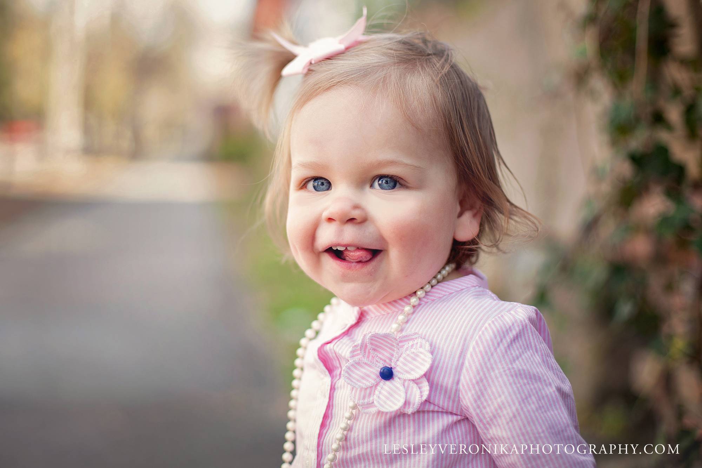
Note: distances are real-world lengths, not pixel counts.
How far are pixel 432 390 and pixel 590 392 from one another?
2324 mm

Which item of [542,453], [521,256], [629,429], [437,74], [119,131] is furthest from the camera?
[119,131]

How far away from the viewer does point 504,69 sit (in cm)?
428

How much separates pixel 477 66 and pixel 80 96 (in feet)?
71.6

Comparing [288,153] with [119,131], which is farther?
[119,131]

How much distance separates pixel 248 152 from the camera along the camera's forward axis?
18.6 meters

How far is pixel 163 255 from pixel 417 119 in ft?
24.1

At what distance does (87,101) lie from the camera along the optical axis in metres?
24.2

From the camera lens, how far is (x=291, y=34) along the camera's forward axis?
146 cm

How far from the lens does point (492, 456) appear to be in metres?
1.07

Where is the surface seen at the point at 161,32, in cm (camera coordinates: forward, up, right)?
(2547, 913, -860)

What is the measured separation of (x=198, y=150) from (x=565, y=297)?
33712mm

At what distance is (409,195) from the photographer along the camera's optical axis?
1.10m

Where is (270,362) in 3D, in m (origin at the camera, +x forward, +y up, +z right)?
(3.98, -0.91, -0.57)

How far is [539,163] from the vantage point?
12.2ft

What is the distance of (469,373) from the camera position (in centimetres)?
103

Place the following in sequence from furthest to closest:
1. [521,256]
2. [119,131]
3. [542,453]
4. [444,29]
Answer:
[119,131] → [444,29] → [521,256] → [542,453]

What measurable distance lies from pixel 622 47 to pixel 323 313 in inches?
55.6

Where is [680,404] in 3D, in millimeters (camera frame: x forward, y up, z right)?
(1780, -541, 1043)

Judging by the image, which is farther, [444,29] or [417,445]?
[444,29]

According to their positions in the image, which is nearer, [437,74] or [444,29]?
[437,74]

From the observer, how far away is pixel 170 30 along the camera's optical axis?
25.8 metres

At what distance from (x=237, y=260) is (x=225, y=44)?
253 inches
